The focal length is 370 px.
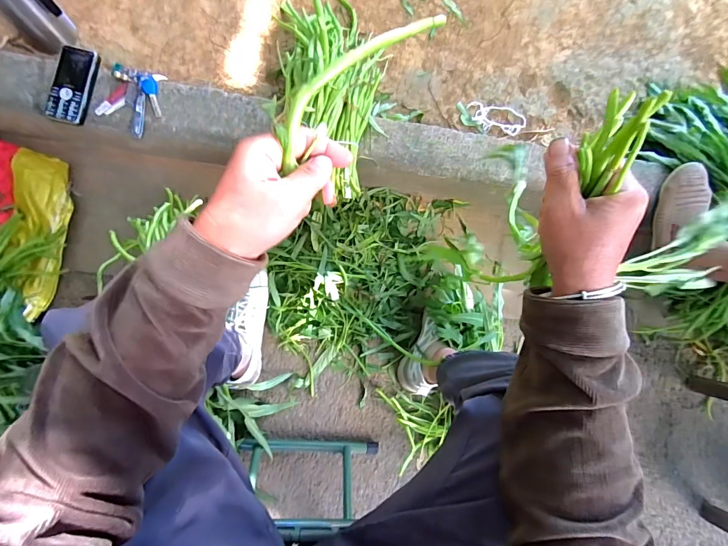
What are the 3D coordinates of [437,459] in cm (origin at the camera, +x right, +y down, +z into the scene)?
(8.2, 20.8, 41.9)

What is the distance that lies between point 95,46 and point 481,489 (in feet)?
3.125

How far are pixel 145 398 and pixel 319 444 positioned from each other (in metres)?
0.591

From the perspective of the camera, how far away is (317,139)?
27.2 cm

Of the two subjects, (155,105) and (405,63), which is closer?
(155,105)

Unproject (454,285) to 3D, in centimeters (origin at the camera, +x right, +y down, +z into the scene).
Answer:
(17.0, 2.4, 70.1)

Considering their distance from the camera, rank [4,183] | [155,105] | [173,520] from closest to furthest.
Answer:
1. [173,520]
2. [155,105]
3. [4,183]

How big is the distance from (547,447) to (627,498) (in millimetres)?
58

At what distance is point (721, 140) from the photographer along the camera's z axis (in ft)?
2.397

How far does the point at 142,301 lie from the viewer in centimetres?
22.4

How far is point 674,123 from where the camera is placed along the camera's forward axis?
77.6 cm

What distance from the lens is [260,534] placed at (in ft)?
1.264

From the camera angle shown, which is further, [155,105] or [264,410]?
[264,410]

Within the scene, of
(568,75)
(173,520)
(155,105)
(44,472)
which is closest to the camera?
(44,472)

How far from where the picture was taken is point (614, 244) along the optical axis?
26.2 cm

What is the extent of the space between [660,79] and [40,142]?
132.0 centimetres

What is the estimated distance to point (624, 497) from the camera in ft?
0.872

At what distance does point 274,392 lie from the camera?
0.766 metres

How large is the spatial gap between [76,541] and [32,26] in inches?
32.53

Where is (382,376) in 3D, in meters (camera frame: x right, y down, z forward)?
(0.039, 0.219, 0.795)

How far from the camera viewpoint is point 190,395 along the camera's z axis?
10.78 inches

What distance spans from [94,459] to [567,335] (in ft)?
1.055

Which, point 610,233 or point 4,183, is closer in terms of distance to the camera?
point 610,233
